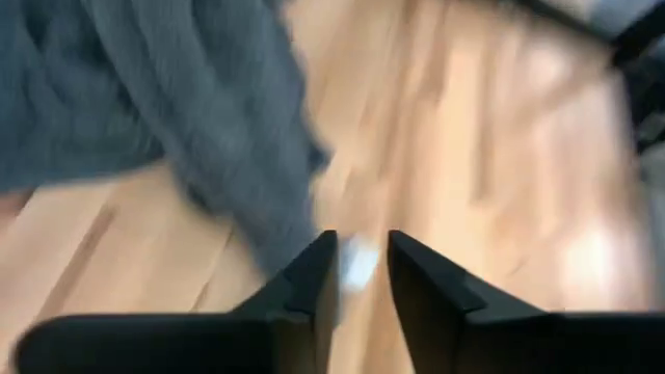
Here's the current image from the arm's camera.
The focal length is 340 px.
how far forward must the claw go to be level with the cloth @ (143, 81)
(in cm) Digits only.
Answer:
12.2
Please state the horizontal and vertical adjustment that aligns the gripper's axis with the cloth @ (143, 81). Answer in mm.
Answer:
left by 130, then up by 48
